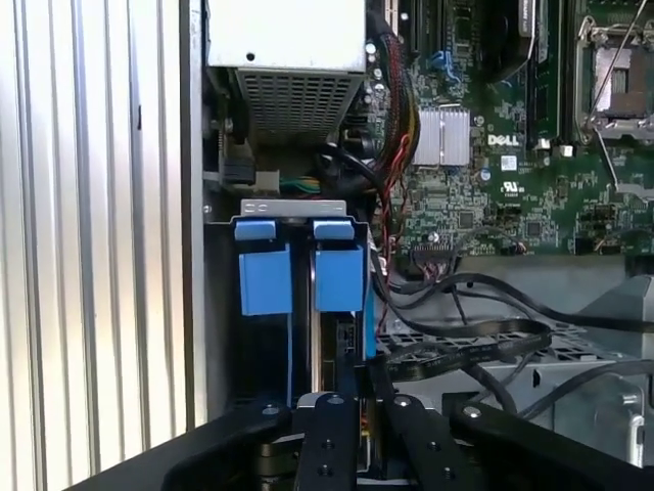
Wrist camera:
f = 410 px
what is distance of the disk near [339, 279] to the camera
[A] 17.1 cm [B] 11.7 cm [C] 5.5 cm [D] 8.0 cm
[A] 17.1 cm
Could you check if the point at [44, 401] is closer to the camera than 20 cm?
[A] No [B] Yes
[A] No
What distance separates the disk near [339, 279] from the point at [146, 444]?
[A] 40.3 cm [B] 23.8 cm
[B] 23.8 cm
Check if the point at [395, 260] is closer to camera than the point at [362, 178].
[A] No [B] Yes
[A] No
